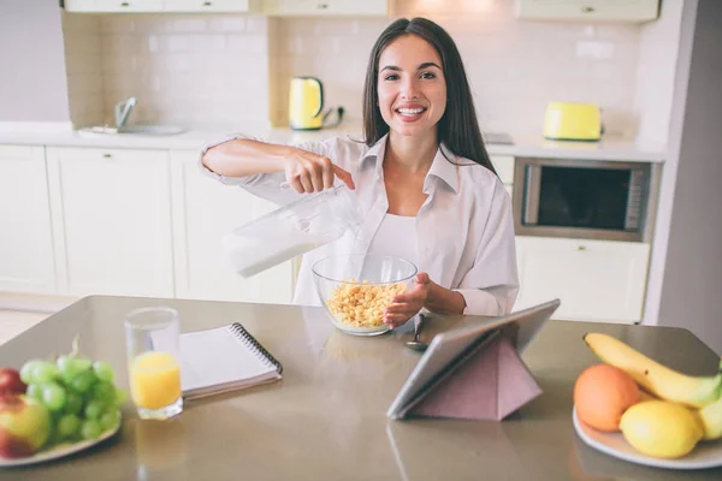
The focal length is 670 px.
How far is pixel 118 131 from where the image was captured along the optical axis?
134 inches

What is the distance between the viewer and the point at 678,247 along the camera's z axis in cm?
290

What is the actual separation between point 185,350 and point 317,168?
0.40 metres

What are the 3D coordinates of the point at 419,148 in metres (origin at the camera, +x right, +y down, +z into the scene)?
(0.15, -0.23, 1.68)

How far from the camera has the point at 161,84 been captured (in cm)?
368

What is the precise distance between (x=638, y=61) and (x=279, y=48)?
6.13 feet

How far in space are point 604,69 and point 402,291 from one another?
106 inches

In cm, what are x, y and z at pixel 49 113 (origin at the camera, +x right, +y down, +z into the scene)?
(-160, -65, 343)

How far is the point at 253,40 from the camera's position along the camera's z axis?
3518mm

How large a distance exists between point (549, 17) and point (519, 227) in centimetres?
101

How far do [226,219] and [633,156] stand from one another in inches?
73.2

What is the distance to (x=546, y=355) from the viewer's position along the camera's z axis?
1159 mm

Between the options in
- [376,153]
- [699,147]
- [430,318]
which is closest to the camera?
[430,318]

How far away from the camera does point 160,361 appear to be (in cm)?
92

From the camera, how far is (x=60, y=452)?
2.68 feet

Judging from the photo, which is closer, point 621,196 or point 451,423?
point 451,423

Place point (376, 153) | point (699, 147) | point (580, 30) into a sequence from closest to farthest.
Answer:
point (376, 153) → point (699, 147) → point (580, 30)

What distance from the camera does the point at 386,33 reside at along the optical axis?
5.26 ft

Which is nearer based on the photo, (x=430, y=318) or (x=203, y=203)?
(x=430, y=318)

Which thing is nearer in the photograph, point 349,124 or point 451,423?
point 451,423

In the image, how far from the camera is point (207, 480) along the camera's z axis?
2.56ft

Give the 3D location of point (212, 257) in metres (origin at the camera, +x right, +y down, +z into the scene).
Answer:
(-0.72, 0.08, 3.24)

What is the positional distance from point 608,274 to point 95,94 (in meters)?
2.82
